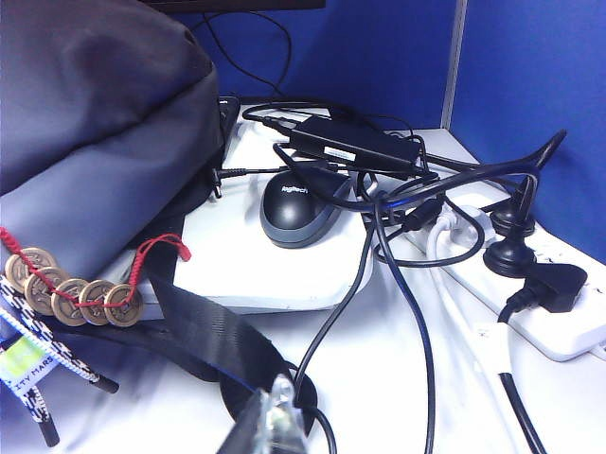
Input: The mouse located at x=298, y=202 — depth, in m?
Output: 0.303 metres.
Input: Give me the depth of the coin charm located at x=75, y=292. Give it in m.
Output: 0.229 metres.
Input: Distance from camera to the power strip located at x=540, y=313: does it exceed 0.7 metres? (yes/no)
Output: No.
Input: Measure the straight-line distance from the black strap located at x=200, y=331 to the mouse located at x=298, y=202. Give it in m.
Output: 0.125 metres.
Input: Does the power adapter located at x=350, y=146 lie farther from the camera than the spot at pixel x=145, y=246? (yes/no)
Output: Yes.
